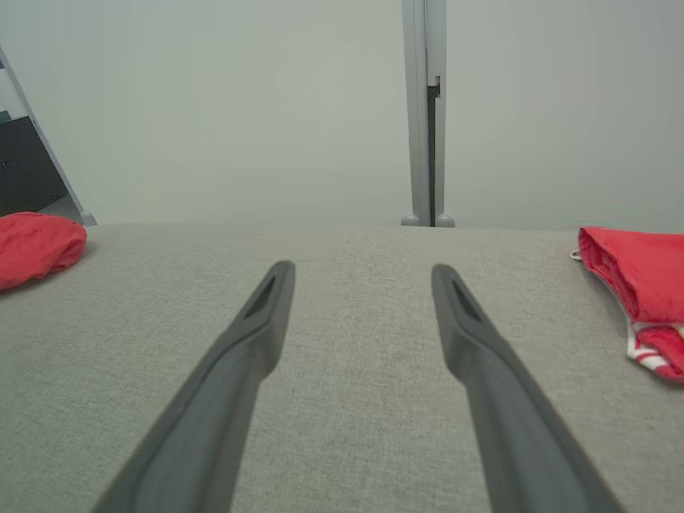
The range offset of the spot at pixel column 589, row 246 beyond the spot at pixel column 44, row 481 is 8.4 centimetres.
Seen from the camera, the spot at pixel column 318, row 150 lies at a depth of 71.9 centimetres.
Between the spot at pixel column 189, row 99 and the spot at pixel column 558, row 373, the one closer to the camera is the spot at pixel column 558, row 373.
